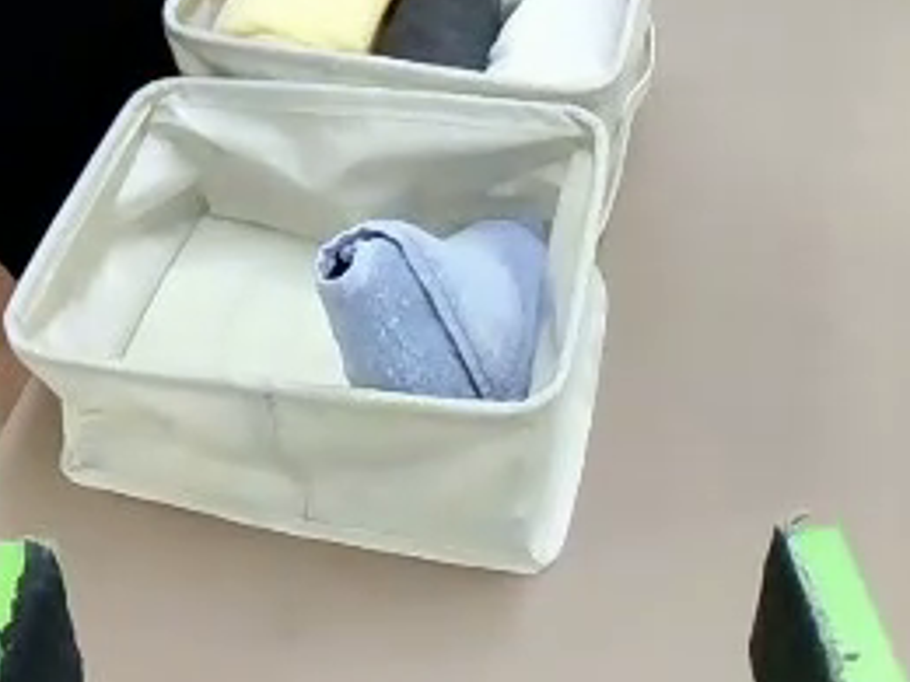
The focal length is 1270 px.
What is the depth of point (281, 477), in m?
0.626
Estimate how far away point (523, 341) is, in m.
0.642
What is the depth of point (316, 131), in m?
0.729
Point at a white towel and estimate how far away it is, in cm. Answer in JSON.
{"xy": [558, 19], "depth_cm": 78.9}
